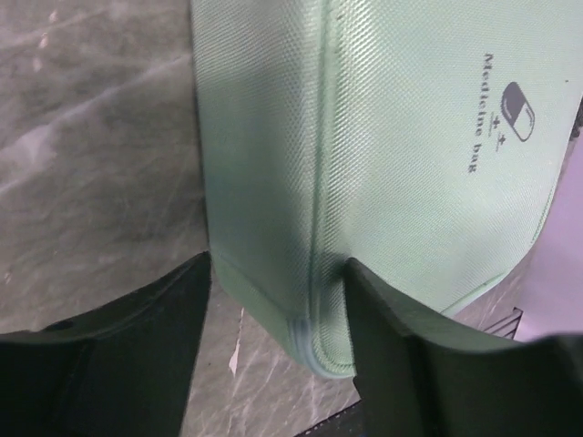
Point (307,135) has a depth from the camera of 12.3 centimeters.
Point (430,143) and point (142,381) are 13.7 centimeters apart.
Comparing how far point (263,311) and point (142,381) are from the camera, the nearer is point (142,381).
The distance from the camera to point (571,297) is 61.6 centimeters.
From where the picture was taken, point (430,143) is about 15.2 centimeters away.
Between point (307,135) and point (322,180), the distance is 1.7 centimeters.
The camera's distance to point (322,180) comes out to 12.8 centimeters.
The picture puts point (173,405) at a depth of 10.2 centimeters.
